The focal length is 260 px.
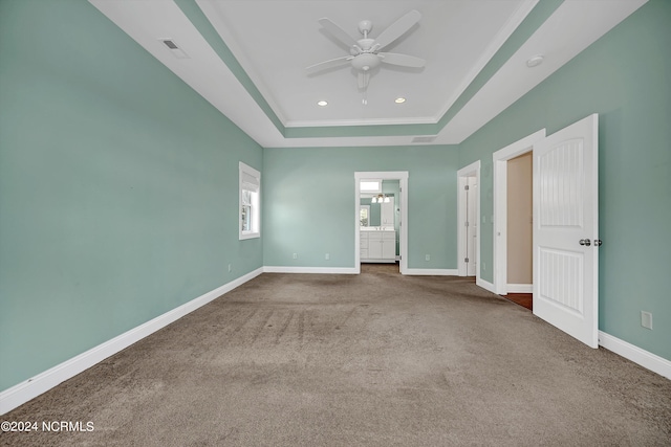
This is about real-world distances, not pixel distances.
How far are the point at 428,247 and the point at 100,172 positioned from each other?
5160mm

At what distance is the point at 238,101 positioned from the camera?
3406 mm

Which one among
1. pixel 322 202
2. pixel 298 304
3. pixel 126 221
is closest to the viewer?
pixel 126 221

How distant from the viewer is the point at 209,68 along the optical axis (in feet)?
8.81

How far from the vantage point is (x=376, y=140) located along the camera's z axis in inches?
204

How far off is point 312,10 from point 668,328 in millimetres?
3626

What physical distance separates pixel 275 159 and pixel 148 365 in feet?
14.6

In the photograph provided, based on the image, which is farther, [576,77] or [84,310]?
[576,77]

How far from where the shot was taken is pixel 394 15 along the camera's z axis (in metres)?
2.40

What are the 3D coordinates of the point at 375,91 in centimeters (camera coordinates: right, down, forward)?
(58, -190, 380)

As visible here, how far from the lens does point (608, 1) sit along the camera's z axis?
6.12 feet

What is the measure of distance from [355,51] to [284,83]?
4.68ft

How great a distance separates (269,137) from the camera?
16.2 feet

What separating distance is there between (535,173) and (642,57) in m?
1.22

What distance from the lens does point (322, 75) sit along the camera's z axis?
3.38 meters

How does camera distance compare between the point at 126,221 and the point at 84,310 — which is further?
the point at 126,221

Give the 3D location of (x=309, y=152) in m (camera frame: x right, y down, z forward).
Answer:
(-0.55, -1.52, 5.62)

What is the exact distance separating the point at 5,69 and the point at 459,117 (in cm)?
455

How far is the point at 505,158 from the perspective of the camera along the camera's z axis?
12.4 feet

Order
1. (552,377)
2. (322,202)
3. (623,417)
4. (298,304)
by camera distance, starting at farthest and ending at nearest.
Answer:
(322,202) → (298,304) → (552,377) → (623,417)

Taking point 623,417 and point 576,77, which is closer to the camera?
point 623,417

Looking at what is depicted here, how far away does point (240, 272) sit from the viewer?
14.9ft

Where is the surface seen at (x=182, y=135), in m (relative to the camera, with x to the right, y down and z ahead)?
(-1.71, -0.99, 2.96)
